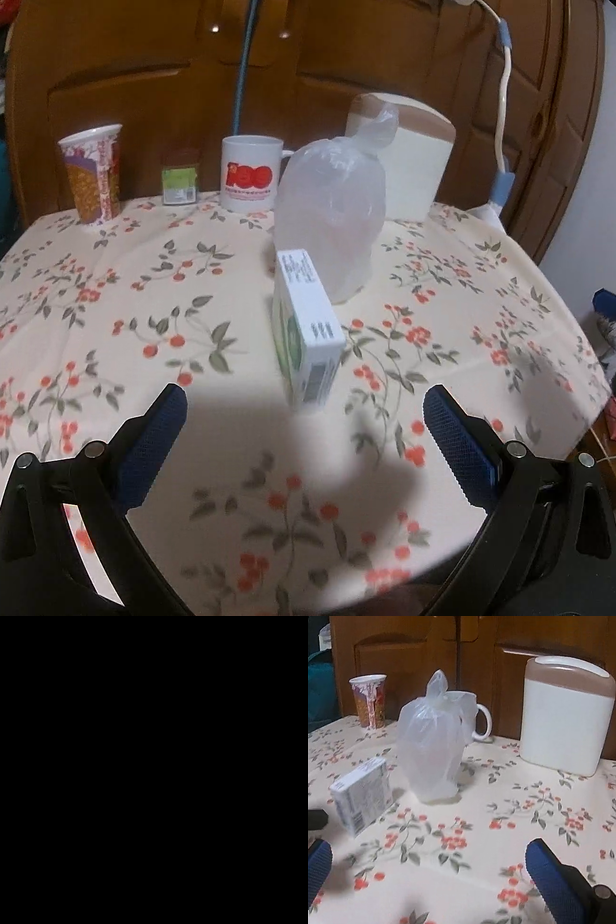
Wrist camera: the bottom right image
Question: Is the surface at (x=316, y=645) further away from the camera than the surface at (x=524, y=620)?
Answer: Yes.

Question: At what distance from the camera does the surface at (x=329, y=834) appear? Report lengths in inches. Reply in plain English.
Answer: The surface at (x=329, y=834) sits about 10.2 in away.

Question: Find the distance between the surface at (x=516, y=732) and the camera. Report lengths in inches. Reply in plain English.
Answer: Looks like 20.7 in.

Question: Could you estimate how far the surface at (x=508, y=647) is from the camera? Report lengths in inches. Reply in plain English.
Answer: It's 17.7 in away.

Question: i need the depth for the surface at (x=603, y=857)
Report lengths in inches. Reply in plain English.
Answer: 9.6 in, roughly.

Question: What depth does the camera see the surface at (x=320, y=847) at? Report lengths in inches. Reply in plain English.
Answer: Roughly 3.6 in.

